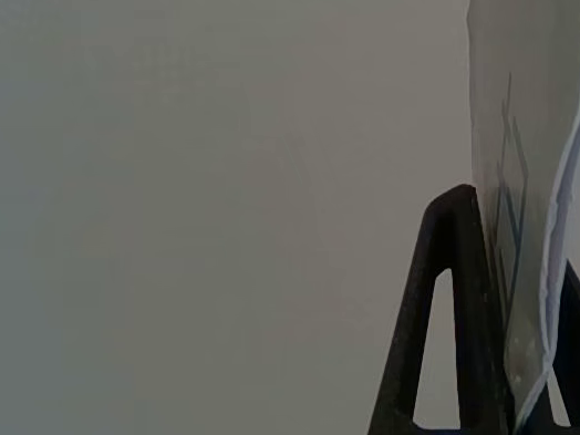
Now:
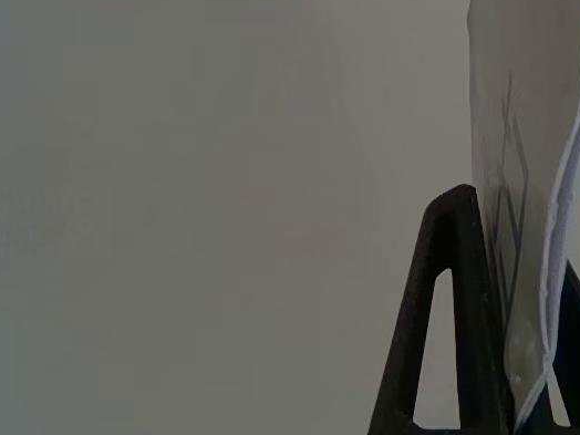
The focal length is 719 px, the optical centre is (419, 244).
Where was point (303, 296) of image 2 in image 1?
[365, 232]
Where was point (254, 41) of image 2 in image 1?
out of view
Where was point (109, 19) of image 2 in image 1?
out of view
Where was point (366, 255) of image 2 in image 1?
[427, 197]
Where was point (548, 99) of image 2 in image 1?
on the gripper
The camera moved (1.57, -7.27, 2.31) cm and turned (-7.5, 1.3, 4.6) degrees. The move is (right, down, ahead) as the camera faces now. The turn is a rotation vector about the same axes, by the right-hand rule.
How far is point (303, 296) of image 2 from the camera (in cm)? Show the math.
In image 1: (365, 232)
Lens distortion: small
With the camera's turn undone = (365, 232) rotated by (7.5, -1.3, -4.6) degrees = (343, 142)
Parallax in y = 142 − 296 = -154 px
Pixels from centre = 142 − 244 = -102 px
Depth = (focal length × move down − pixels from centre × move ahead) / parallax = (719 × (-7.27) − (-102) × 2.31) / (-154) = (-5227.13 − (-235.62)) / (-154) = -4991.51 / (-154) = 32.4 cm
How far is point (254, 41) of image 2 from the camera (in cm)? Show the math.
In image 1: out of view, so can't triangulate
Estimated depth ≈ 23.3 cm
